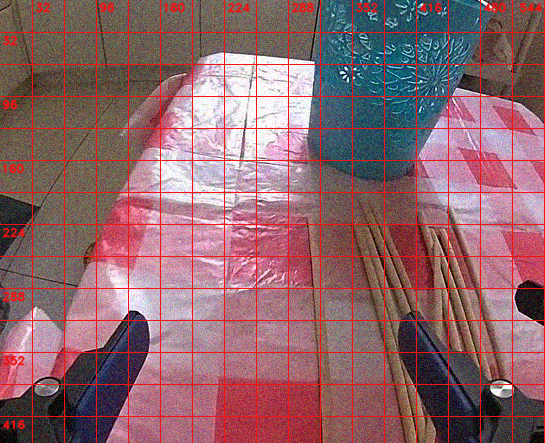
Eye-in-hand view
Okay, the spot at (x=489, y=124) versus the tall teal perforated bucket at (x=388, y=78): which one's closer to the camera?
The tall teal perforated bucket at (x=388, y=78).
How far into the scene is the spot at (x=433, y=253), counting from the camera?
23.0 cm.
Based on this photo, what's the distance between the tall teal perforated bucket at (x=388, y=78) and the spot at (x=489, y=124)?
26.1 cm.
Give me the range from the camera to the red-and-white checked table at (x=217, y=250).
21.6 cm.
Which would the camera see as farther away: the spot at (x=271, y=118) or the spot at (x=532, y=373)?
The spot at (x=271, y=118).
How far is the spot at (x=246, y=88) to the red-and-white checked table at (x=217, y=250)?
21.0 cm.
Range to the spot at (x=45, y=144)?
93.1 cm.
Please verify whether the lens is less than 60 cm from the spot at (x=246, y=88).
Yes.
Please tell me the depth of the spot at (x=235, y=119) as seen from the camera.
31.2 cm.
